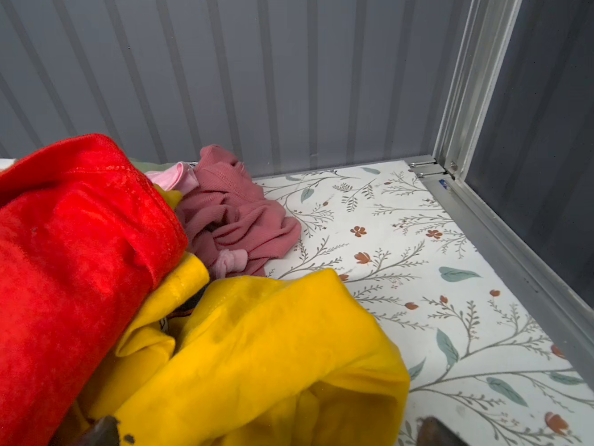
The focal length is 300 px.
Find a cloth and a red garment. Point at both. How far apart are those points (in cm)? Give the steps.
Cloth: at (271, 408), depth: about 14.3 cm
Red garment: at (18, 265), depth: about 12.4 cm
Difference in the image plane: about 12.3 cm
Depth difference = 14.3 - 12.4 = 1.9 cm
Distance = sqrt(difference in the image plane^2 + depth difference^2) = sqrt(12.3^2 + 1.9^2) = 12.4 cm
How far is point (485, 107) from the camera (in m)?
0.39
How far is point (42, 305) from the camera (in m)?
0.12
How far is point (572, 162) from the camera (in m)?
0.28
